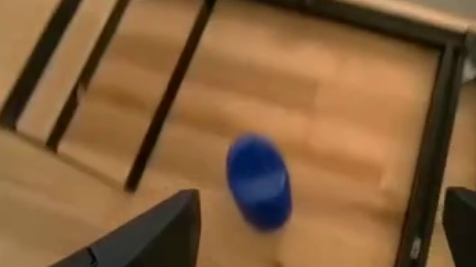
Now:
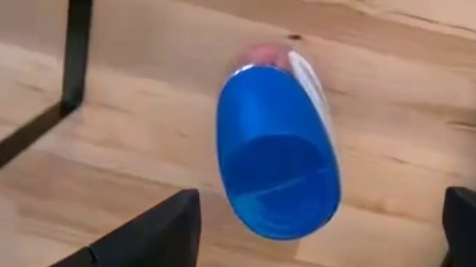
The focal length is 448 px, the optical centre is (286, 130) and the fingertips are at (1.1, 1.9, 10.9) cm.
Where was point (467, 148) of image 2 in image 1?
[381, 235]
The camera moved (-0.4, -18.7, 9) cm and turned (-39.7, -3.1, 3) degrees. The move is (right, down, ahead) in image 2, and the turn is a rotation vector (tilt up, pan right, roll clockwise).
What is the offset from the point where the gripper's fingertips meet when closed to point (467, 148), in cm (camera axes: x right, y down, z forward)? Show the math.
Match in image 1: (381, 235)
Lens distortion: small
Without the rotation = (381, 235) rotated by (39.7, 3.1, -3) degrees = (415, -101)
Shift in y = -101 - 148 = -249 px
Pixels from centre = -101 - 130 = -231 px
Depth = (focal length * move down - pixels from centre * move ahead) / shift = (448 * (-18.7) - (-231) * 9) / (-249) = (-8377.6 - (-2079)) / (-249) = -6298.6 / (-249) = 25.3 cm
Right of the camera = (x - centre x) * depth / focal length = (467 - 286) * 25.3 / 448 = 10.2 cm
Down from the camera = (y - centre y) * depth / focal length = (148 - 130) * 25.3 / 448 = 1.0 cm
Offset = (right, down, depth) - fingertips = (10.2, 1.0, 25.3) - (1.1, 1.9, 10.9) = (9.1, -0.9, 14.4) cm
Between the fingers? no
